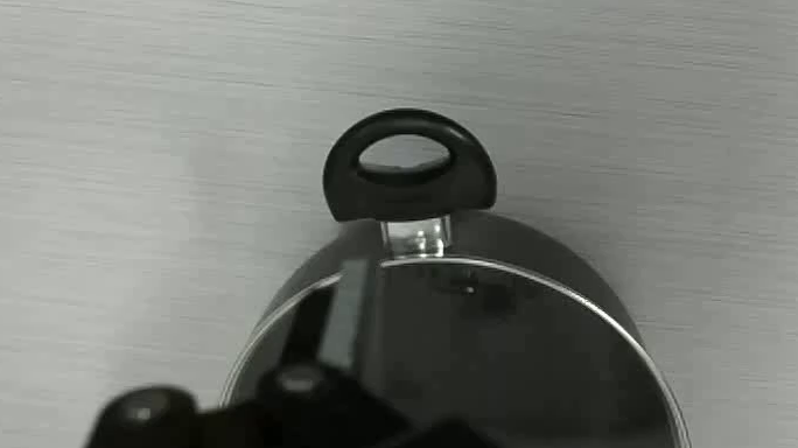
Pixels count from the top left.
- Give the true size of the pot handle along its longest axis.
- Estimated 0.08 m.
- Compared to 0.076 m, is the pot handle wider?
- nope
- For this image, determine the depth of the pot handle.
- Somewhere near 0.40 m.
